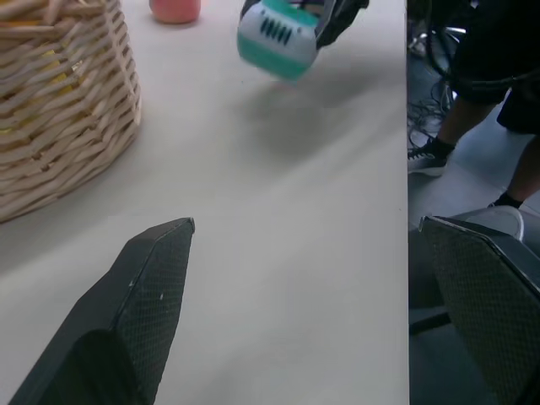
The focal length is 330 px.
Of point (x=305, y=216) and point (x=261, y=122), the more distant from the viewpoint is point (x=261, y=122).
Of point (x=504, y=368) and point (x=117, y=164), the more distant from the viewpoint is point (x=117, y=164).
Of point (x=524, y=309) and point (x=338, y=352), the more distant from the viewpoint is point (x=338, y=352).
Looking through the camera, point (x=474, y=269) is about 7.6 cm away.
